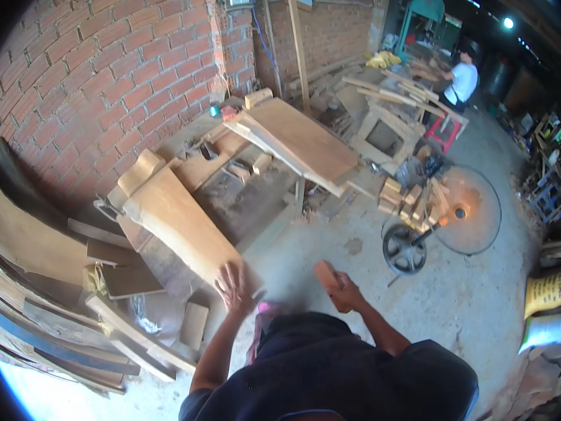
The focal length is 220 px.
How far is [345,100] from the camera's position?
172.2 centimetres

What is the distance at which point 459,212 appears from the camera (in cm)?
70.6

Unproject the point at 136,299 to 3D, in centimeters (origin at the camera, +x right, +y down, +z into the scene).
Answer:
(-70.6, 42.9, 81.7)

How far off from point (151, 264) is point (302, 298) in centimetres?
91.1

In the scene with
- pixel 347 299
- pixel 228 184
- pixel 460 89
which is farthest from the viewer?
pixel 460 89

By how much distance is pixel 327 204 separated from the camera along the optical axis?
5.052 ft

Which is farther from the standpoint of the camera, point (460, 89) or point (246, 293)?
point (460, 89)

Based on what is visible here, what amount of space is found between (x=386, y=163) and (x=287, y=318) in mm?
1631

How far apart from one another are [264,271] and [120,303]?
0.88m

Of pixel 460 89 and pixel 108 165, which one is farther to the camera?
pixel 460 89

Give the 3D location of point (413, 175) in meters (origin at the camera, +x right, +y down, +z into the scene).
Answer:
(1.217, -0.328, 1.703)

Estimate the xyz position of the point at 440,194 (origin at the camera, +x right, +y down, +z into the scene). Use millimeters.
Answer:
(1403, -145, 1511)

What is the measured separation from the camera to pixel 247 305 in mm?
540

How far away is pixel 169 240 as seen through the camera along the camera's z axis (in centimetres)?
65.2

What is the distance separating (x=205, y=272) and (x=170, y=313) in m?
0.64

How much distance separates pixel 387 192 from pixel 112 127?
6.208ft

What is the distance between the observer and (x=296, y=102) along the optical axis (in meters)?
1.74

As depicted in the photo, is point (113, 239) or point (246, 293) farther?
point (113, 239)

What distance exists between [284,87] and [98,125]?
151.3cm

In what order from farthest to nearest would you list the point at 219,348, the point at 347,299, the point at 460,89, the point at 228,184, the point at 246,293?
the point at 460,89 > the point at 228,184 > the point at 246,293 > the point at 347,299 > the point at 219,348

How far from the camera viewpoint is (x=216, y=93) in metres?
1.25

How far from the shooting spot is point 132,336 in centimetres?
74.2

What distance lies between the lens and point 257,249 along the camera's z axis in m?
1.35
